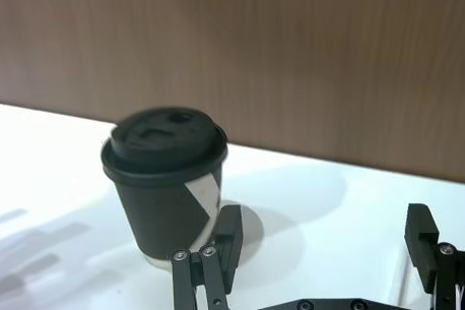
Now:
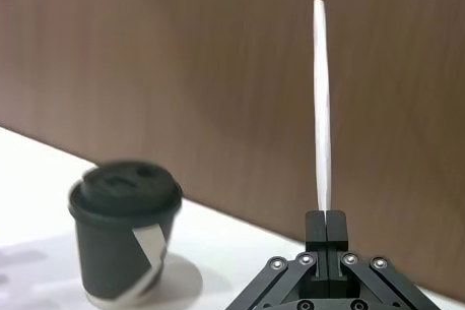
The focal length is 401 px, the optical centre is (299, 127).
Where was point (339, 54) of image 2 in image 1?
out of view
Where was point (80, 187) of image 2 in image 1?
[111, 146]
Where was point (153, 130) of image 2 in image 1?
[164, 74]
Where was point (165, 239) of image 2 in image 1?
[218, 186]
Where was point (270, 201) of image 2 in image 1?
[308, 128]
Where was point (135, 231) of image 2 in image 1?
[188, 184]
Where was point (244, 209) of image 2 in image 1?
[281, 141]
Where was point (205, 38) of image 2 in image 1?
out of view
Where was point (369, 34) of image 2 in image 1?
out of view
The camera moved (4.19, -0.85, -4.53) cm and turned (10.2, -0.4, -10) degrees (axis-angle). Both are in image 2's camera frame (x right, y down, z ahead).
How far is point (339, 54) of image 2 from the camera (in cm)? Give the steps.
In image 1: out of view, so can't triangulate
Estimated depth: about 41.6 cm
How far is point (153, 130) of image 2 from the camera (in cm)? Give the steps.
In image 1: (164, 74)
Lens distortion: small
Without the rotation = (164, 74) rotated by (-10.2, 0.4, 10) degrees = (174, 123)
Shift in x = 174 - 153 = 21 px
Pixels from centre = 174 - 299 = -125 px
Depth = (focal length * move right - pixels from centre * move ahead) / shift = (401 * 4.19 - (-125) * (-4.53)) / 21 = (1680.19 - 566.25) / 21 = 1113.94 / 21 = 53.0 cm
